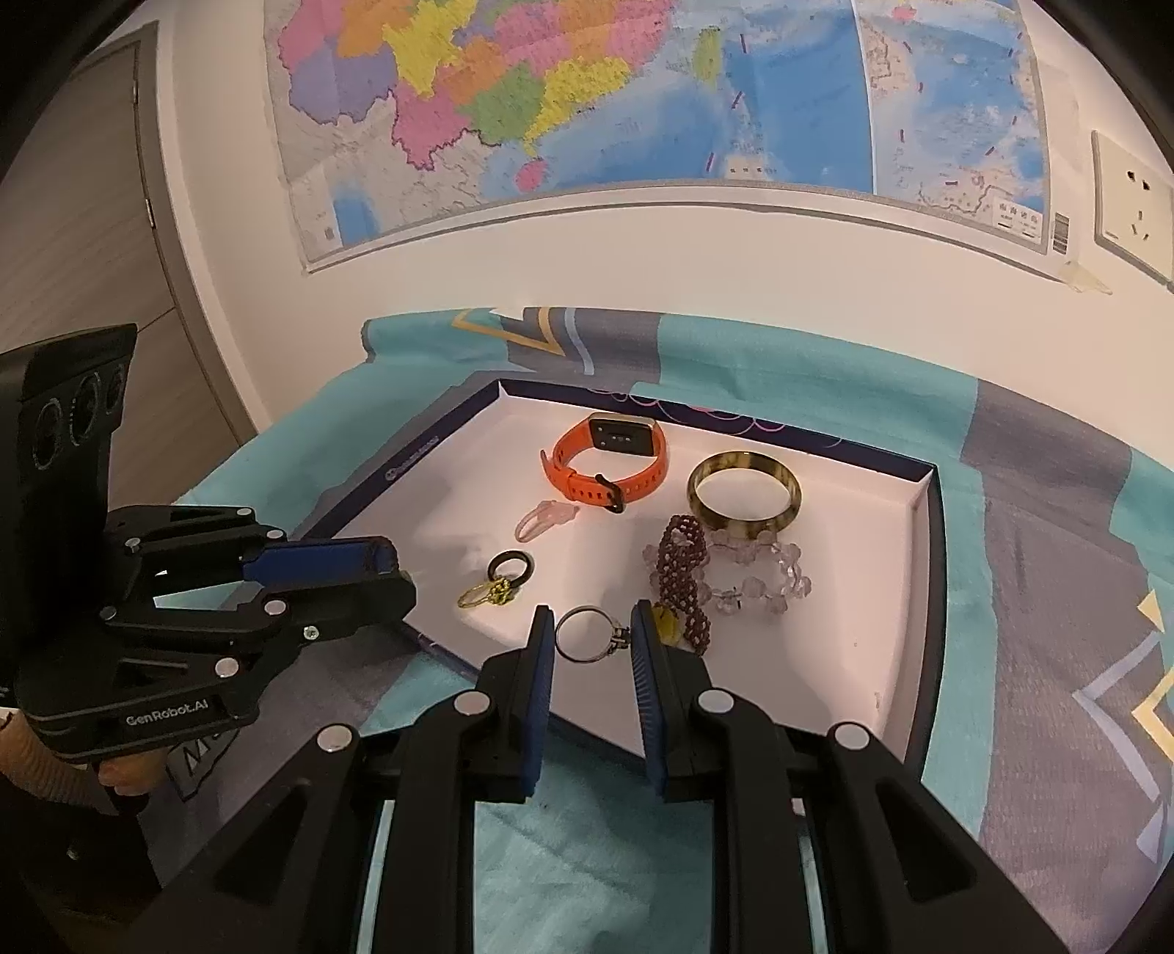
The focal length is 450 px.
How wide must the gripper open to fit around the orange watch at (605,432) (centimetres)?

6.8 cm

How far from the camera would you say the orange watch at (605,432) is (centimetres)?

27.1 cm

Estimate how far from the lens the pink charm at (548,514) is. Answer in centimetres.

23.8 cm

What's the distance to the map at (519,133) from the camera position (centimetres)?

28.8 cm

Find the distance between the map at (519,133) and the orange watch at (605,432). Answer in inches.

11.3 in

